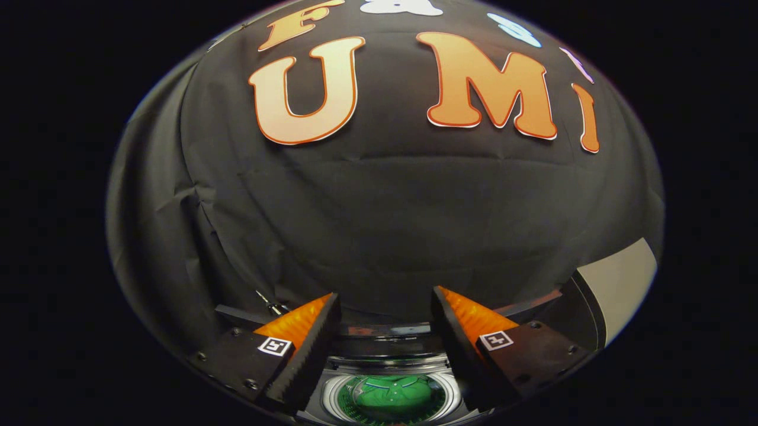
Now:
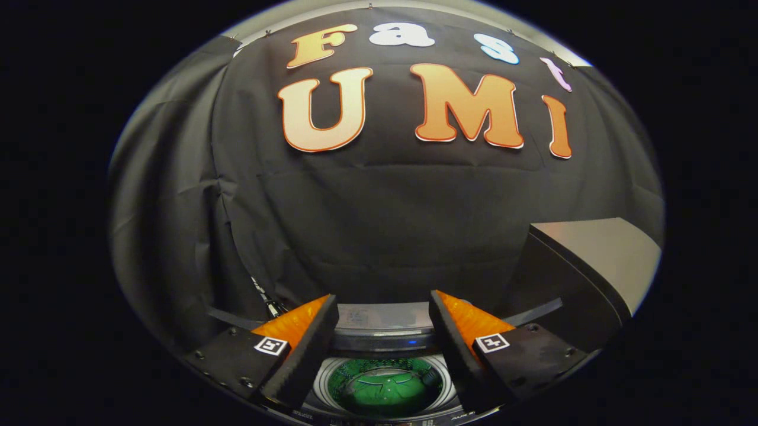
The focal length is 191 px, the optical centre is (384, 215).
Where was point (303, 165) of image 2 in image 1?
[285, 160]
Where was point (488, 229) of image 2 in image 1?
[508, 232]
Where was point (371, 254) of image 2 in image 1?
[374, 260]
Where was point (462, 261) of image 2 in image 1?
[476, 265]
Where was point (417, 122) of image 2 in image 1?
[429, 102]
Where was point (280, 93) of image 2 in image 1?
[251, 79]
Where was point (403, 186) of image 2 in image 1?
[411, 183]
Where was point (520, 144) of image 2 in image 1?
[553, 135]
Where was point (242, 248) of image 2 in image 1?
[235, 256]
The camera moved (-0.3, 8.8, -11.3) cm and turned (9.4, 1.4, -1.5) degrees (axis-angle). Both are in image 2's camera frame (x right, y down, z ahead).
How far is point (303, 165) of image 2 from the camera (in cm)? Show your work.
Match in image 1: (285, 160)
Lens distortion: too large to triangulate
Depth ≈ 54.8 cm
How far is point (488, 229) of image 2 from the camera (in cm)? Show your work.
Match in image 1: (508, 232)
Lens distortion: too large to triangulate
Depth ≈ 57.1 cm
